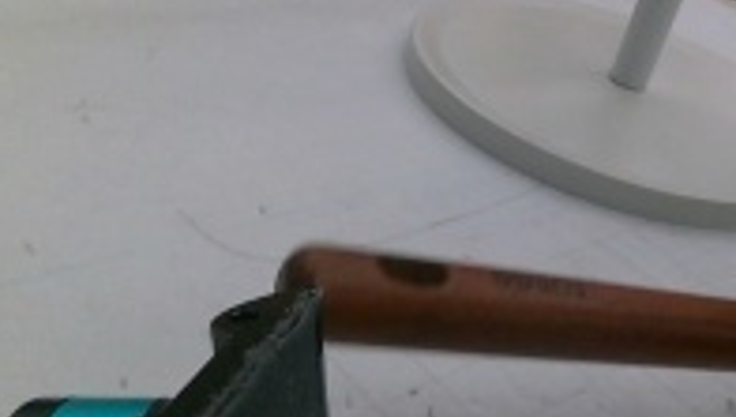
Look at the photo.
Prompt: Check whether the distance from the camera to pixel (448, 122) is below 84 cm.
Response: Yes

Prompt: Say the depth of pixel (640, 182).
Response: 30.1 cm.

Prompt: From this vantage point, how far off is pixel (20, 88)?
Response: 30.5 cm, roughly.

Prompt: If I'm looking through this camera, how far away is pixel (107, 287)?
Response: About 22.5 cm from the camera.

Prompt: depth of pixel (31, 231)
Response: 24.0 cm or so.

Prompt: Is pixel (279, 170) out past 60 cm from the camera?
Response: No

